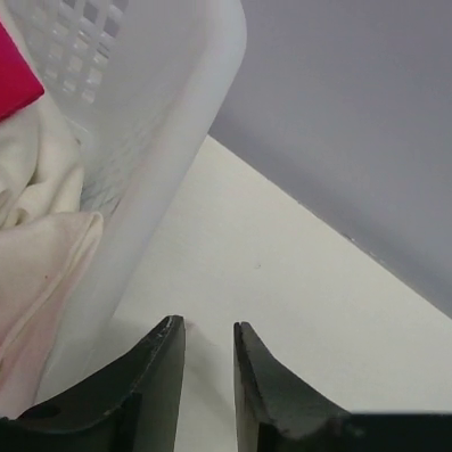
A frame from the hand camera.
<question>Should a person facing the camera turn right to look at the white plastic basket located at x=139, y=73?</question>
<answer>Yes.</answer>
<question>A puck slides from the white plastic basket located at x=139, y=73 horizontally toward the right border of the image. Will it go over the image's central vertical line?</question>
<answer>Yes.</answer>
